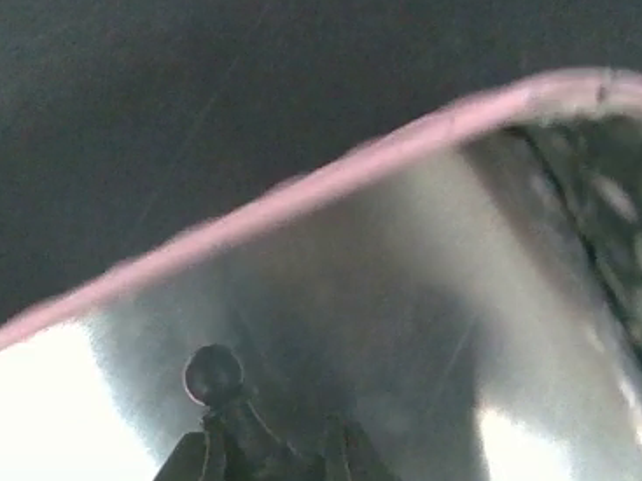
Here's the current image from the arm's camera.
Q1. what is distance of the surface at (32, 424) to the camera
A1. ~105 millimetres

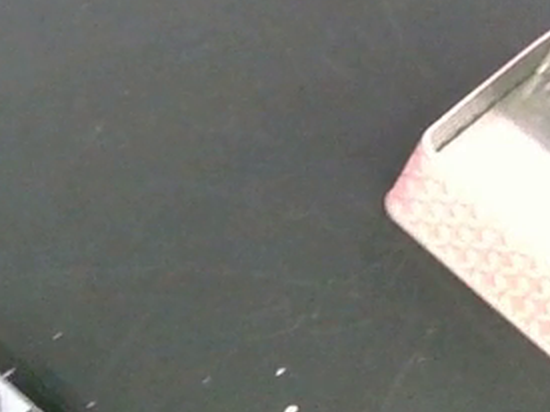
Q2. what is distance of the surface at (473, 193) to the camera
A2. ~350 millimetres

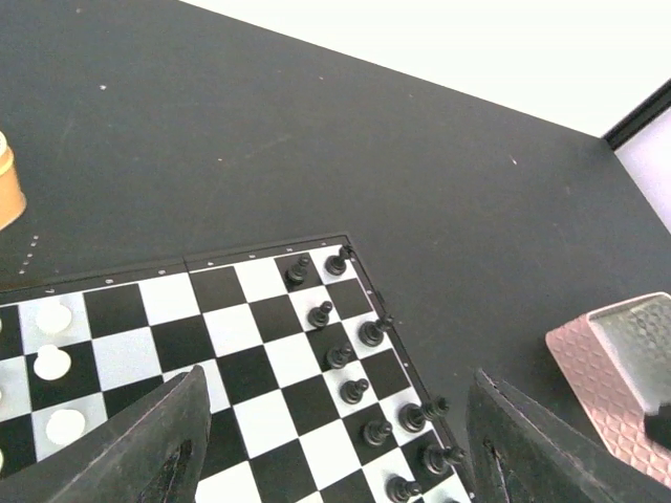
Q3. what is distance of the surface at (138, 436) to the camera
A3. ~65 millimetres

